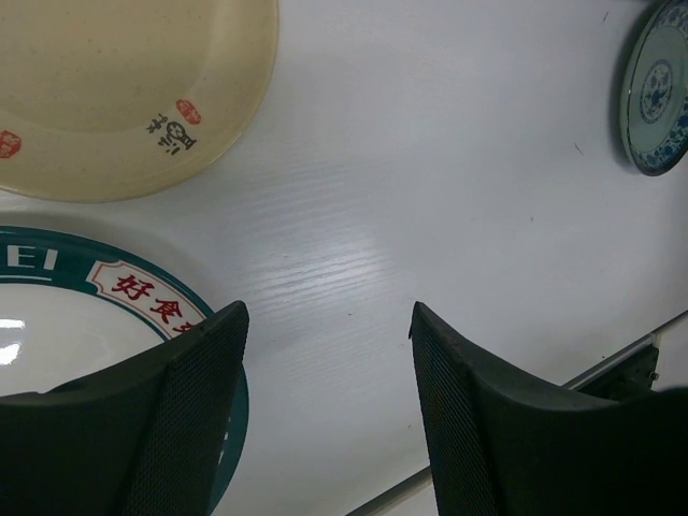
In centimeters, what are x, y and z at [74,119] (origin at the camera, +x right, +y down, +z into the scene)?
(-10.5, -5.5, 16.3)

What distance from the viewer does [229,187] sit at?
205 millimetres

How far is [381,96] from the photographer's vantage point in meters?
0.23

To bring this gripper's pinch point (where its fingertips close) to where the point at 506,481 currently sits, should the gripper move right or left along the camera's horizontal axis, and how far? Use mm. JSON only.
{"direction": "right", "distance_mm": 31}

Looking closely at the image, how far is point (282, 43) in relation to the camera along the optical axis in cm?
20.0

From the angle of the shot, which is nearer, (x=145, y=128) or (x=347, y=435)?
(x=145, y=128)

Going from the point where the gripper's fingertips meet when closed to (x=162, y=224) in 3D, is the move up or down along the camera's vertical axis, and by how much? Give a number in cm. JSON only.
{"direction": "up", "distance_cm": 3.4}

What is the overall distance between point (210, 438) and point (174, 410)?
26mm

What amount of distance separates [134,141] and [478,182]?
0.22 meters

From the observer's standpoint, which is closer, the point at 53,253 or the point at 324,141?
the point at 53,253

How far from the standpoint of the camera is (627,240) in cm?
42.9

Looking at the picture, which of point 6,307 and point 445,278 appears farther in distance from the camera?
point 445,278

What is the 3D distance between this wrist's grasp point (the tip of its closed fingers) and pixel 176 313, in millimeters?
83

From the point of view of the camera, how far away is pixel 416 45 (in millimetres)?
238

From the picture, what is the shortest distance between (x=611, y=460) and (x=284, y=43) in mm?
209

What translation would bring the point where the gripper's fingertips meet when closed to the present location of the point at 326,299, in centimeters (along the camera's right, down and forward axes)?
(-0.5, 0.6, 10.3)

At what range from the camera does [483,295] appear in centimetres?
33.0

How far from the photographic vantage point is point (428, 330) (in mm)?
114

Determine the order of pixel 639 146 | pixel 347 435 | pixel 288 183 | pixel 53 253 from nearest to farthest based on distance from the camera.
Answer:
pixel 53 253 → pixel 288 183 → pixel 347 435 → pixel 639 146

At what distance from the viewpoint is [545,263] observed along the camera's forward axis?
14.30 inches

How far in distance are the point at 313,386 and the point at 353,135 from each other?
153mm

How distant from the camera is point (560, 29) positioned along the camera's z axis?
0.969 feet

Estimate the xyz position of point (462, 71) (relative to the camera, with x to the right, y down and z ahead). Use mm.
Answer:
(74, -118, 260)

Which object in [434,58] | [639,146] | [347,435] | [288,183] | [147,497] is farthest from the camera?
[639,146]

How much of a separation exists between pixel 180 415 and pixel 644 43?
41.3 centimetres

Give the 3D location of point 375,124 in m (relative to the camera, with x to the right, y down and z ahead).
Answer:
(0.018, -0.078, 0.238)

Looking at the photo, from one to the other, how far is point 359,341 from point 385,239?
69 millimetres
